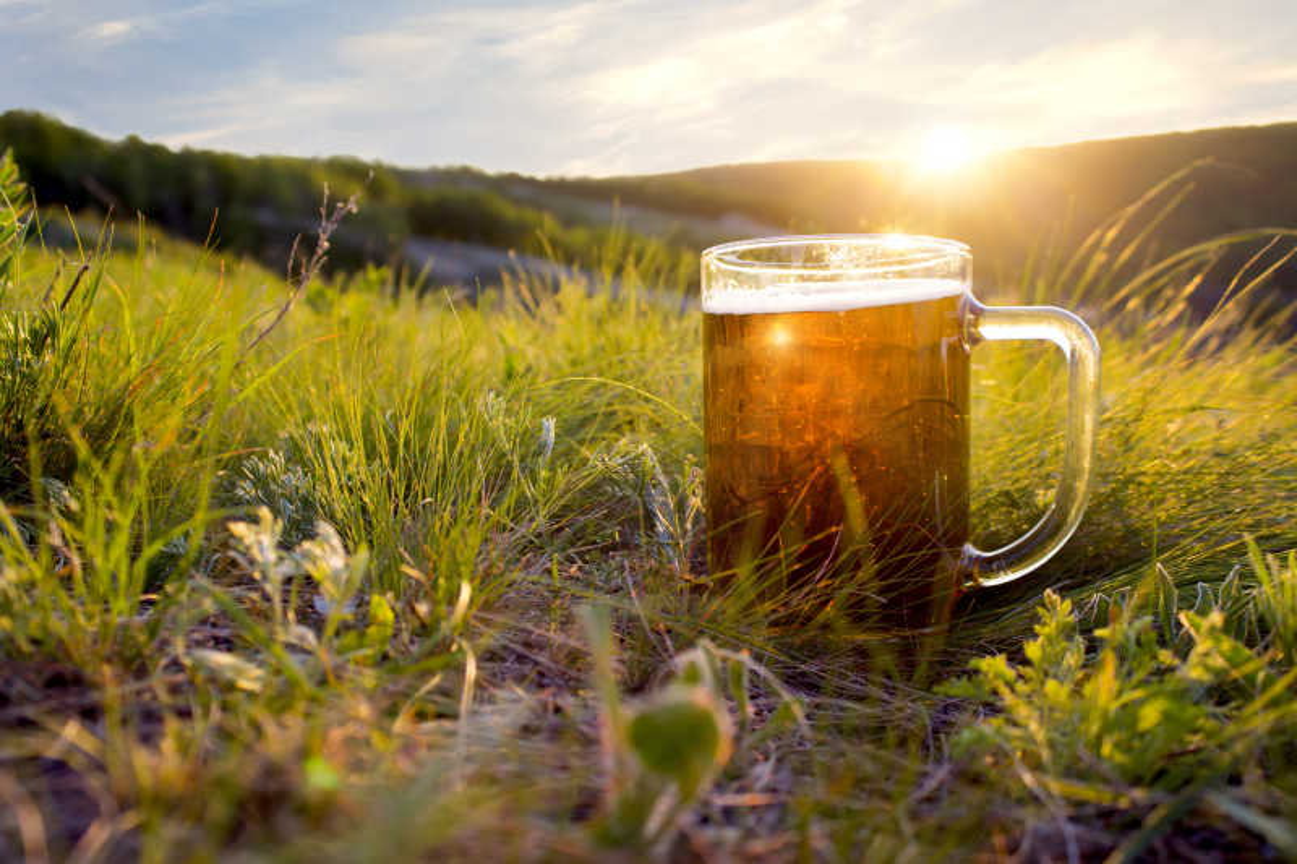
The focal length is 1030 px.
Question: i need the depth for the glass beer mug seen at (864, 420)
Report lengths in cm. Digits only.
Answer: 33.9

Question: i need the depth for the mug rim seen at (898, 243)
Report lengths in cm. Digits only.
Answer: 34.6

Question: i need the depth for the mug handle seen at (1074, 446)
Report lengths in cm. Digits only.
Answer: 37.1

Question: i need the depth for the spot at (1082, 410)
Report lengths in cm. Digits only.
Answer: 36.8

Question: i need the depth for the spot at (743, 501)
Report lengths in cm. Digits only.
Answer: 35.6

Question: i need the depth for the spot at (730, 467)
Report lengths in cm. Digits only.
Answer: 35.7

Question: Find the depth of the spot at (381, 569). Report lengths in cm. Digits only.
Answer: 32.3

